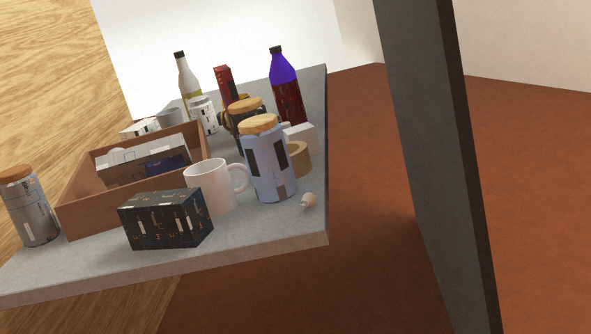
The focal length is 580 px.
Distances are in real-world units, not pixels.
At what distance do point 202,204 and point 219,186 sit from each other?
7.2cm

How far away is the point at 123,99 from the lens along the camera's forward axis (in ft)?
7.42

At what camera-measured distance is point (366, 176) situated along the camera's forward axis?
2.96m

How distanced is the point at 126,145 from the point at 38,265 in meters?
0.48

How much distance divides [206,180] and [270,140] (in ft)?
0.45

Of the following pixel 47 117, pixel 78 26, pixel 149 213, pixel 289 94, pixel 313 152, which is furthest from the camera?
pixel 78 26

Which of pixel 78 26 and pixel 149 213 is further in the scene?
pixel 78 26

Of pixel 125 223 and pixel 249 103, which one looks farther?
pixel 249 103

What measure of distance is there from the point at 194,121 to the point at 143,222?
1.843 ft

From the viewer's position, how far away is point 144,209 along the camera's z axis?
942 mm

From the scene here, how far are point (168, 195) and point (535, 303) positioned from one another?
1.25 meters

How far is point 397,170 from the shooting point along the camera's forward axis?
2.94 metres

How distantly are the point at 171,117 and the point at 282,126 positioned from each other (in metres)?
0.34

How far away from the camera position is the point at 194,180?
101.9 cm

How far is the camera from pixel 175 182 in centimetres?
111.0

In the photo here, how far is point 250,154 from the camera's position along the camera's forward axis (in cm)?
99.8

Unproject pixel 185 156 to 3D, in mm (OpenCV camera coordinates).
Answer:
(-239, -23, 1242)

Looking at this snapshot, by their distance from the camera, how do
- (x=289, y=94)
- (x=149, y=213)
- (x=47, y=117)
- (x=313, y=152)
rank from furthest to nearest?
1. (x=47, y=117)
2. (x=289, y=94)
3. (x=313, y=152)
4. (x=149, y=213)

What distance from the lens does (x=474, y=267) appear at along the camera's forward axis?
0.94 m

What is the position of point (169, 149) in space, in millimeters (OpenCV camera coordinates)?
(-265, -36, 1213)

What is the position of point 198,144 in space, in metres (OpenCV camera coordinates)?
(-0.253, -0.059, 1.495)

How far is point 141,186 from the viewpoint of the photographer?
1099 millimetres
